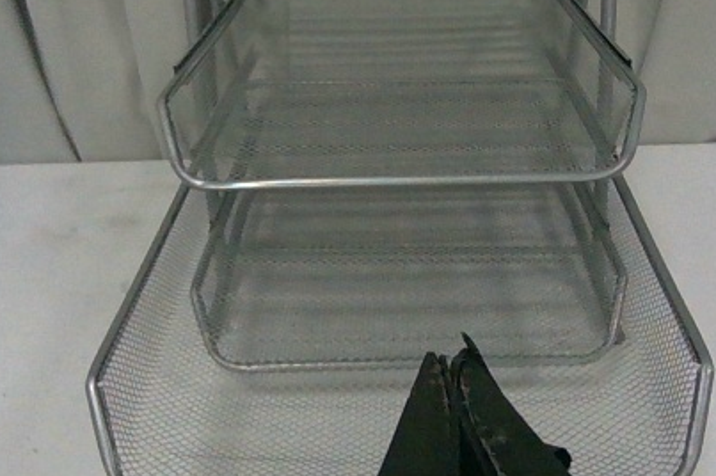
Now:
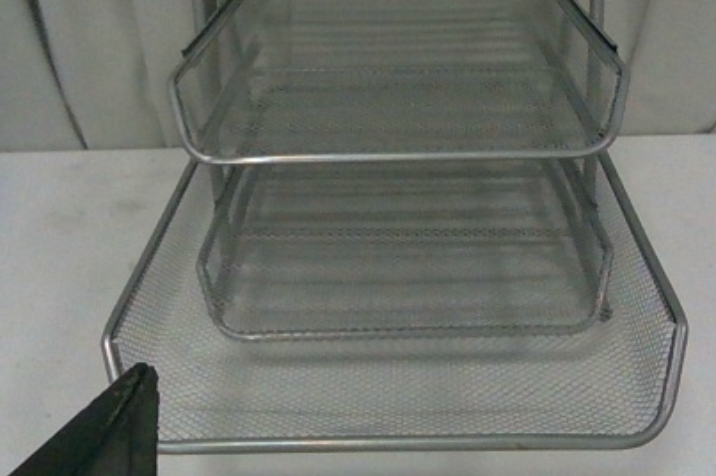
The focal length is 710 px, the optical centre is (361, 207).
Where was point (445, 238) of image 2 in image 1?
[449, 256]
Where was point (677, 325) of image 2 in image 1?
[702, 366]
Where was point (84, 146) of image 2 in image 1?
[77, 158]
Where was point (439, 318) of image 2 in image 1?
[445, 343]
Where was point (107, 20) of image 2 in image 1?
[99, 29]
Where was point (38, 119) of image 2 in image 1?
[29, 131]
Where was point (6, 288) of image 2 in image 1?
out of view
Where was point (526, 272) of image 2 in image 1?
[535, 292]
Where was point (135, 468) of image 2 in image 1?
on the gripper
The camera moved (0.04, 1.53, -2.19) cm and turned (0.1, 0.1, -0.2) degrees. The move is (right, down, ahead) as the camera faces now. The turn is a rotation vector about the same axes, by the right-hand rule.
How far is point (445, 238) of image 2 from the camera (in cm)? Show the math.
Same point in image 1: (449, 256)
Lens distortion: small
Without the rotation = (449, 256) rotated by (-0.1, -0.1, 0.2) degrees = (448, 258)
Shift in y = 258 − 238 = 20 px
Pixels from centre = 258 − 207 = 51 px
Depth = (focal length × move down − pixels from centre × move ahead) ÷ shift = (710 × 1.53 − 51 × (-2.19)) ÷ 20 = (1086.3 − (-111.69)) ÷ 20 = 1197.99 ÷ 20 = 59.9 cm
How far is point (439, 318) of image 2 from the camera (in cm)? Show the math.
Same point in image 1: (445, 343)
Lens distortion: small
Without the rotation = (445, 343) rotated by (-0.1, -0.1, 0.2) degrees = (443, 345)
Shift in y = 345 − 318 = 27 px
Pixels from centre = 345 − 207 = 138 px
Depth = (focal length × move down − pixels from centre × move ahead) ÷ shift = (710 × 1.53 − 138 × (-2.19)) ÷ 27 = (1086.3 − (-302.22)) ÷ 27 = 1388.52 ÷ 27 = 51.4 cm
